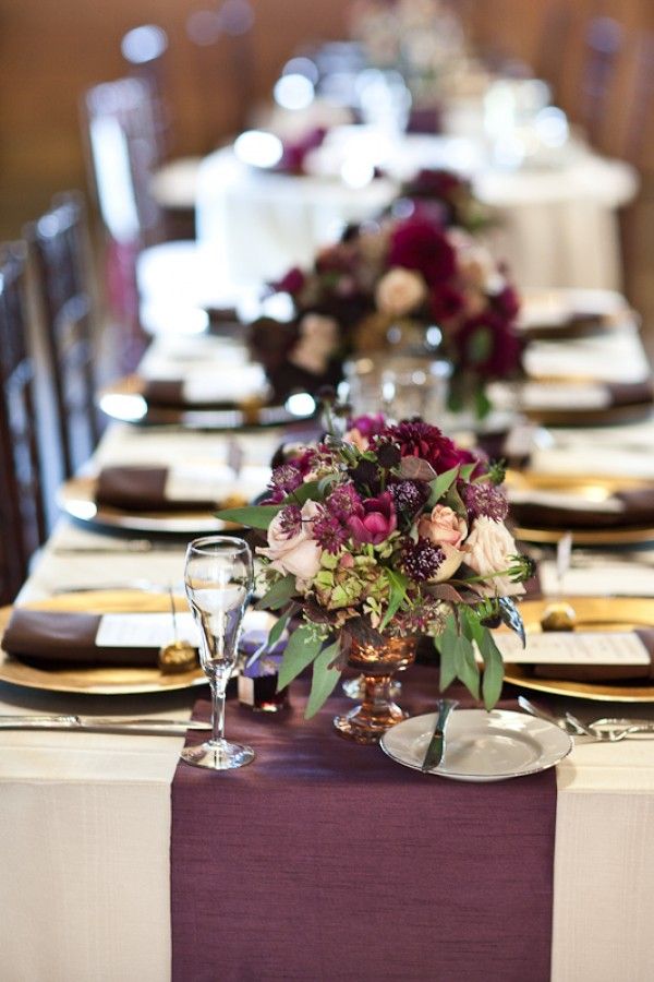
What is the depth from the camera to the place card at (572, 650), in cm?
247.2
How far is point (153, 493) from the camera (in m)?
2.996
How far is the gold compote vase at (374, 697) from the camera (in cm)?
233.1
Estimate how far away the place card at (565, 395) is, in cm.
353.8
